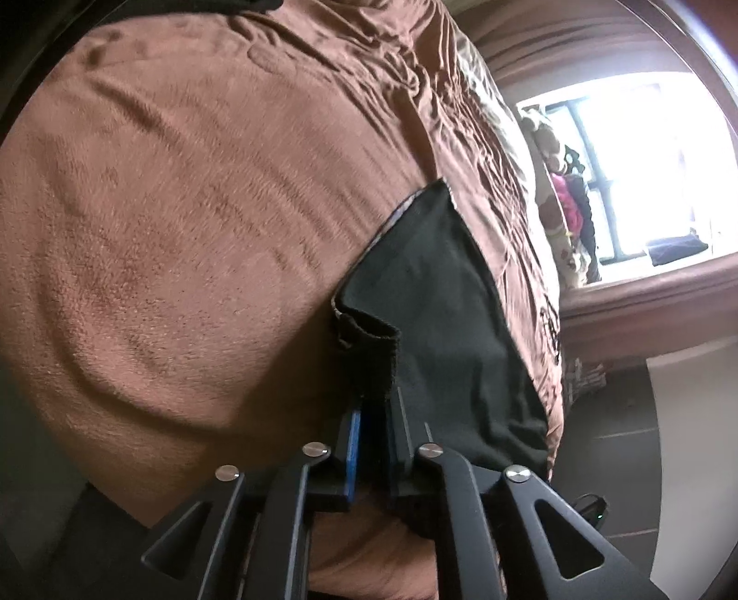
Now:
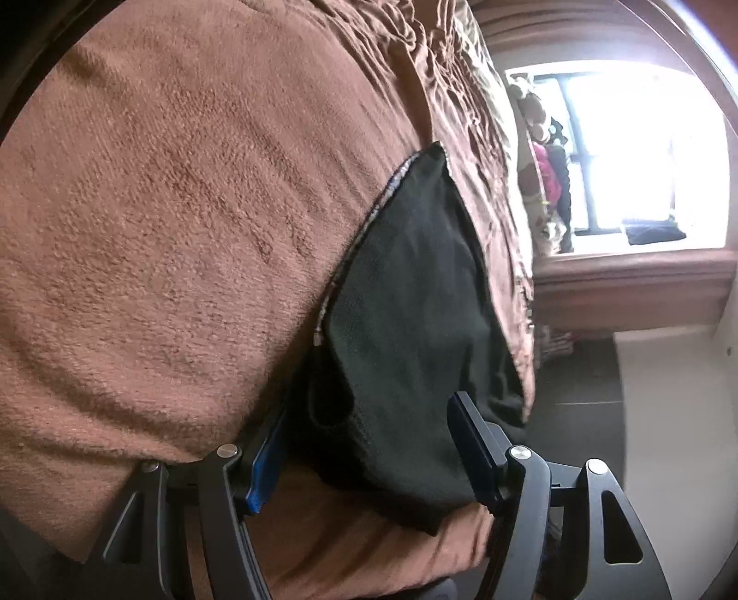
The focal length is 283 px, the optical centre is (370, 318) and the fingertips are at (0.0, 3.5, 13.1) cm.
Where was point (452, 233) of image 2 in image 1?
[458, 261]
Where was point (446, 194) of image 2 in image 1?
[452, 225]
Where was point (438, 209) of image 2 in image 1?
[443, 238]
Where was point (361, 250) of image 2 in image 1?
[361, 267]
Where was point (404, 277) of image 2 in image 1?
[405, 296]
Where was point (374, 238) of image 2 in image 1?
[374, 258]
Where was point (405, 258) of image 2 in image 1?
[405, 276]
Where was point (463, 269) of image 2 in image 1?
[472, 294]
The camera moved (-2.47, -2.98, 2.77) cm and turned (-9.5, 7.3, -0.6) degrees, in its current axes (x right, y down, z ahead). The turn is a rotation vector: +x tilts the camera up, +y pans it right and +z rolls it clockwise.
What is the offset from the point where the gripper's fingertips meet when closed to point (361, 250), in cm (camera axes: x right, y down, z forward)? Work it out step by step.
Same point in image 1: (361, 267)
Lens distortion: small
With the camera's turn undone = (361, 267) rotated by (9.5, -7.3, 0.6) degrees = (324, 215)
Parallax in x = 324 - 361 = -37 px
Pixels from centre = 324 - 370 = -46 px
Depth = (focal length * move right - pixels from centre * move ahead) / parallax = (283 * (-2.47) - (-46) * 2.77) / (-37) = (-699.01 - (-127.42)) / (-37) = -571.59 / (-37) = 15.4 cm
Right of the camera = (x - centre x) * depth / focal length = (361 - 370) * 15.4 / 283 = -0.5 cm
Down from the camera = (y - centre y) * depth / focal length = (250 - 318) * 15.4 / 283 = -3.7 cm
Offset = (right, down, depth) - fingertips = (-0.5, -3.7, 15.4) - (0.0, 3.5, 13.1) = (-0.5, -7.2, 2.3) cm
If I closed now, would that point be between the fingertips? no
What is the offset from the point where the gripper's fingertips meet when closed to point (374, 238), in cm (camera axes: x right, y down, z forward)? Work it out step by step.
Same point in image 1: (374, 258)
Lens distortion: small
With the camera's turn undone = (374, 258) rotated by (9.5, -7.3, 0.6) degrees = (338, 206)
Parallax in x = 338 - 374 = -36 px
Pixels from centre = 338 - 370 = -32 px
Depth = (focal length * move right - pixels from centre * move ahead) / parallax = (283 * (-2.47) - (-32) * 2.77) / (-36) = (-699.01 - (-88.64)) / (-36) = -610.37 / (-36) = 17.0 cm
Right of the camera = (x - centre x) * depth / focal length = (374 - 370) * 17.0 / 283 = 0.2 cm
Down from the camera = (y - centre y) * depth / focal length = (238 - 318) * 17.0 / 283 = -4.8 cm
Offset = (right, down, depth) - fingertips = (0.2, -4.8, 17.0) - (0.0, 3.5, 13.1) = (0.2, -8.3, 3.9) cm
If I closed now, would that point be between the fingertips? no
